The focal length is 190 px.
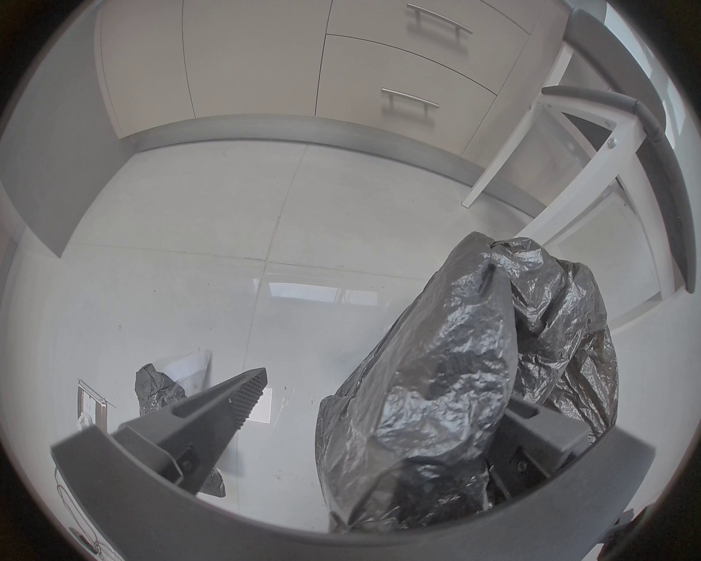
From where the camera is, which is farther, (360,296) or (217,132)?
(217,132)

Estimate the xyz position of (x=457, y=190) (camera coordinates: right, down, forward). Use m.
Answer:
(0.383, -0.322, 0.579)

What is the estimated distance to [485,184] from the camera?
17.63 inches

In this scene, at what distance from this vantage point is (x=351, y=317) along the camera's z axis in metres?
0.307

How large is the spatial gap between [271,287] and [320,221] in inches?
6.77

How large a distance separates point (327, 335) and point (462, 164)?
26.32 inches

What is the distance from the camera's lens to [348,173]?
48.4cm

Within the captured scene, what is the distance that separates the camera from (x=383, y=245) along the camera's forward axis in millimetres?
390

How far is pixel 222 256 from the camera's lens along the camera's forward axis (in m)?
0.308

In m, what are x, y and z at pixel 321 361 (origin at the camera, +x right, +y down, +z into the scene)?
(-0.043, 0.120, 0.267)

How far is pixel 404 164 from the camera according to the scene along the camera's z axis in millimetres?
574

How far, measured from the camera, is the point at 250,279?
0.987ft

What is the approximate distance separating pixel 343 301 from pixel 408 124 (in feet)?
1.665

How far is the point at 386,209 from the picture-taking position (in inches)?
17.43

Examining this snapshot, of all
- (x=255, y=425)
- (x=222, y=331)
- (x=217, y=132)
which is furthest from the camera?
(x=217, y=132)

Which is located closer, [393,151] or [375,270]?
[375,270]

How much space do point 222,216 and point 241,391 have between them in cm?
40.2

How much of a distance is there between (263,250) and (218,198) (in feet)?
0.666

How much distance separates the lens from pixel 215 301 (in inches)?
10.67

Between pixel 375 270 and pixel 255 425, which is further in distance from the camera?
pixel 375 270

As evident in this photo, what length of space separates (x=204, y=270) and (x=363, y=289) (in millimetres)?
292

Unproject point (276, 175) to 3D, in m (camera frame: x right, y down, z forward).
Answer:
(-0.190, -0.272, 0.432)

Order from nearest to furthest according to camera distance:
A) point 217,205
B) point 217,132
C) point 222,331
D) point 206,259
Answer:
point 222,331 < point 206,259 < point 217,205 < point 217,132
